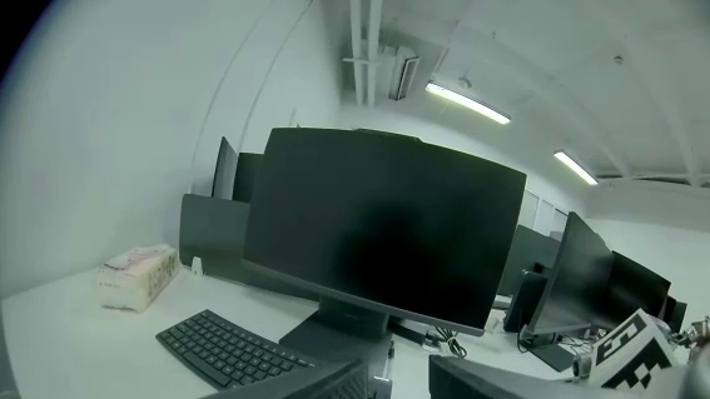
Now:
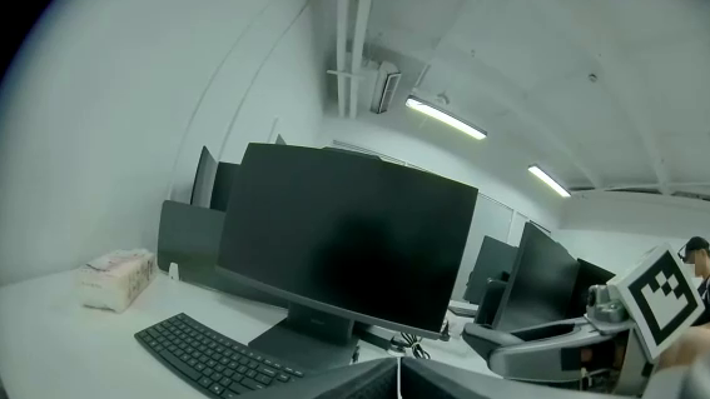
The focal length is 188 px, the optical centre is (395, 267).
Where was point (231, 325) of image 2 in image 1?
[259, 322]
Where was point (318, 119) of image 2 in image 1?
[336, 108]
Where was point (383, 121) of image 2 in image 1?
[403, 108]
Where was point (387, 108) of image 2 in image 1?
[406, 94]
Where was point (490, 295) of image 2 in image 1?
[526, 288]
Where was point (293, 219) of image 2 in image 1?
[325, 208]
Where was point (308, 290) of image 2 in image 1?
[343, 284]
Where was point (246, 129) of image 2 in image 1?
[264, 119]
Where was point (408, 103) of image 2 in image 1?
[428, 88]
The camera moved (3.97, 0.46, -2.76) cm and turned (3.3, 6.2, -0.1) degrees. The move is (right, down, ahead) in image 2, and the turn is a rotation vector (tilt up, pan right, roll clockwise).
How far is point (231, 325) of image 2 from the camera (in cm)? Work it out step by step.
Match in image 1: (259, 322)
Lens distortion: too large to triangulate
Depth by eye ≈ 35.8 cm
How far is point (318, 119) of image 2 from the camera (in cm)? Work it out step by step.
Match in image 1: (336, 108)
Lens distortion: too large to triangulate
Depth by eye ≈ 221.3 cm
